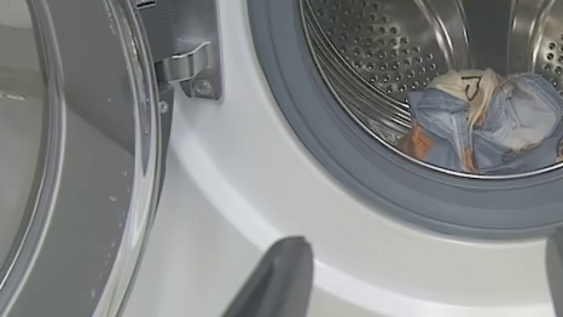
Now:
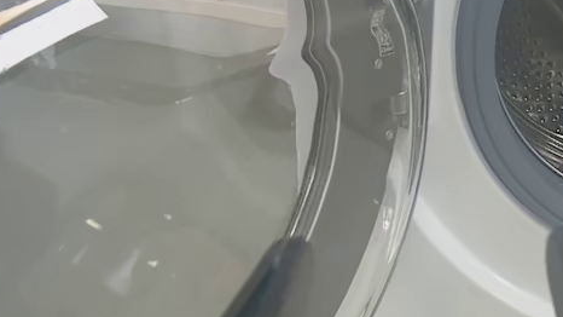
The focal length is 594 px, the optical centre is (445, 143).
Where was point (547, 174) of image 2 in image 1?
[373, 150]
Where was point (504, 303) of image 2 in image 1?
[331, 294]
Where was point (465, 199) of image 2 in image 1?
[278, 183]
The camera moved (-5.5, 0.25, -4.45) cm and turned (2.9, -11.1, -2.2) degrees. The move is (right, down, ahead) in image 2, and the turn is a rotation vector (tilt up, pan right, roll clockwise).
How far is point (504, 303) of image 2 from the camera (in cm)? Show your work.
Same point in image 1: (331, 294)
Lens distortion: small
Without the rotation = (331, 294) rotated by (-2.9, 11.1, 2.2) degrees = (440, 321)
Shift in x = 440 - 504 = -64 px
Pixels from centre = 440 - 445 = -5 px
Depth = (focal length × move right - pixels from centre × move ahead) / shift = (594 × (-5.5) - (-5) × (-4.45)) / (-64) = (-3267 - 22.25) / (-64) = -3289.25 / (-64) = 51.4 cm
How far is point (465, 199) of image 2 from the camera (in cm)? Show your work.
Same point in image 1: (278, 183)
Lens distortion: small
Without the rotation = (278, 183) rotated by (-2.9, 11.1, 2.2) degrees = (395, 207)
Shift in x = 395 - 465 = -70 px
Pixels from centre = 395 - 445 = -50 px
Depth = (focal length × move right - pixels from centre × move ahead) / shift = (594 × (-5.5) - (-50) × (-4.45)) / (-70) = (-3267 - 222.5) / (-70) = -3489.5 / (-70) = 49.9 cm
